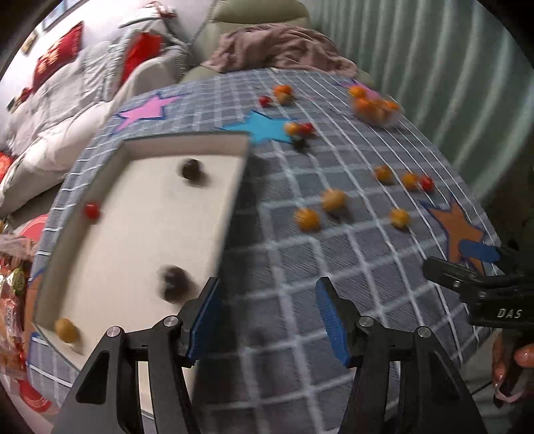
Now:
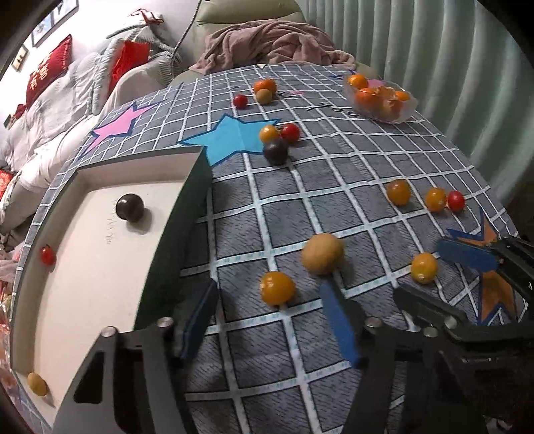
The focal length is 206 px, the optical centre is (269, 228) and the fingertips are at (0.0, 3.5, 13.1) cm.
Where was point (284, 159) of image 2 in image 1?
[302, 146]
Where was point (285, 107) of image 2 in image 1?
[300, 110]
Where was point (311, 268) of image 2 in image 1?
[327, 208]
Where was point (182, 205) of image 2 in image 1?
[239, 170]
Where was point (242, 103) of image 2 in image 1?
[266, 103]
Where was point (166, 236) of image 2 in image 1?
[231, 190]
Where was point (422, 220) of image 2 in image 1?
[400, 193]
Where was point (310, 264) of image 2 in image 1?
[327, 205]
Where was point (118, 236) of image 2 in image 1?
[179, 191]
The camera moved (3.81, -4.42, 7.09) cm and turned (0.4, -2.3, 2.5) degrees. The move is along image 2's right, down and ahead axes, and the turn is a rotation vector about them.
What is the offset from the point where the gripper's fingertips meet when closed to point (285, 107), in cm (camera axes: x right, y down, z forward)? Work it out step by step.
In image 1: (300, 110)
Lens distortion: too large to triangulate
Estimated depth: about 26.7 cm
Right of the camera: about 2.4 cm
Down from the camera: about -17.8 cm
Offset = (right, down, depth) - fingertips = (2.4, -17.8, 26.7) - (0.0, 3.5, 13.1) = (2.4, -21.3, 13.6) cm
Between the fingers? no
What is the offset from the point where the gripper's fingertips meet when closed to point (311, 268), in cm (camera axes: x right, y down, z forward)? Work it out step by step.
In image 1: (327, 208)
Lens distortion: small
With the camera's turn undone = (327, 208) rotated by (-0.4, 2.3, -2.5) degrees = (335, 206)
Shift in y = 206 - 268 = -62 px
Pixels from centre = 206 - 228 = -22 px
Depth = (focal length * move down - pixels from centre * move ahead) / shift = (206 * (-4.42) - (-22) * 7.09) / (-62) = (-910.52 - (-155.98)) / (-62) = -754.54 / (-62) = 12.2 cm
Right of the camera: about 2.6 cm
Down from the camera: about 2.5 cm
Offset = (right, down, depth) - fingertips = (2.6, 2.5, 12.2) - (0.0, 3.5, 13.1) = (2.6, -1.0, -0.9) cm
Between the fingers? maybe
